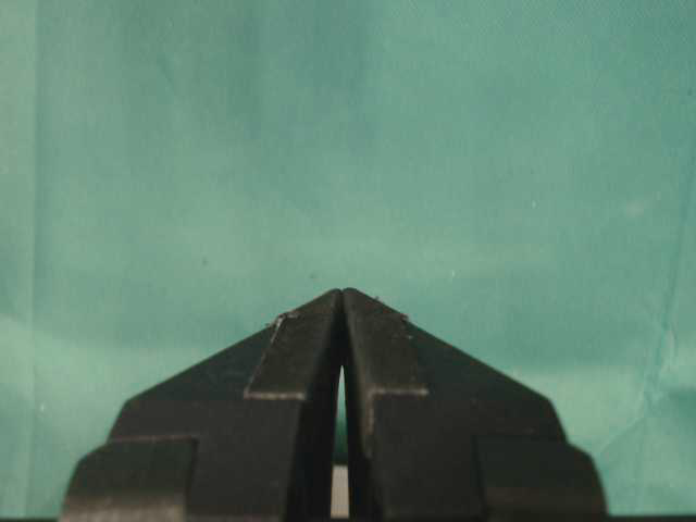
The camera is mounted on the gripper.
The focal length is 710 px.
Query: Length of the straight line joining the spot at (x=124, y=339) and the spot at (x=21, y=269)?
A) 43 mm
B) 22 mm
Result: A) 43 mm
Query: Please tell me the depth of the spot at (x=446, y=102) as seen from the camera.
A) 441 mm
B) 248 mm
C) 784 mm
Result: B) 248 mm
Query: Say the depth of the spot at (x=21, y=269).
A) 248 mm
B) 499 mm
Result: A) 248 mm
